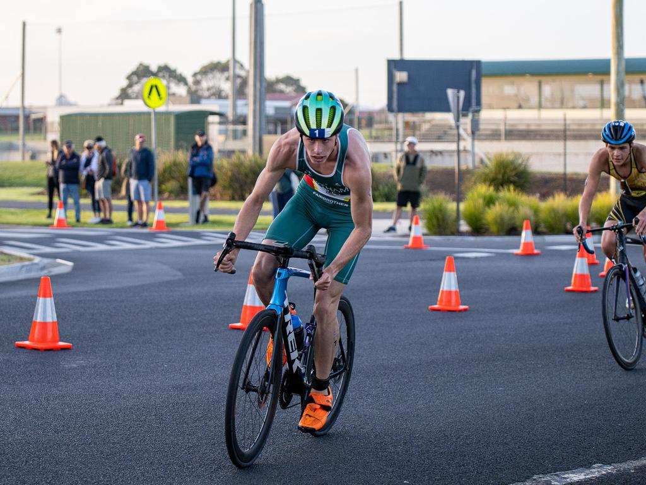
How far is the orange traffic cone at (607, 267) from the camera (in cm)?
1377.3
